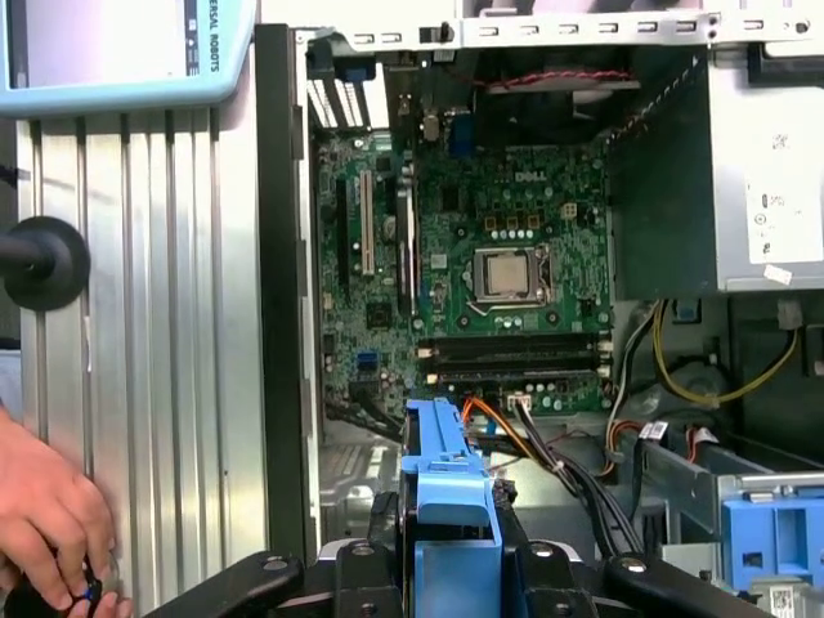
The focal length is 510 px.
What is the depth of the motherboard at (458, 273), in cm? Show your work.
True size ≈ 24.3 cm
Edge pixels: (320, 272), (609, 276)
Size in pixels = √((609 - 320)² + (276 - 272)²) = 289 px
Distance from the camera = focal length · true size / size in pixels = 510 · 24.3 / 289 = 42.9 cm
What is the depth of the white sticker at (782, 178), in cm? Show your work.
True size ≈ 7.5 cm
Edge pixels: (780, 132), (787, 262)
Size in pixels = √((787 - 780)² + (262 - 132)²) = 130 px
Distance from the camera = focal length · true size / size in pixels = 510 · 7.5 / 130 = 29.4 cm
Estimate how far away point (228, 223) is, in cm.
44.8
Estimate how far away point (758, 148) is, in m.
0.291
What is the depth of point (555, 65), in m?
0.289
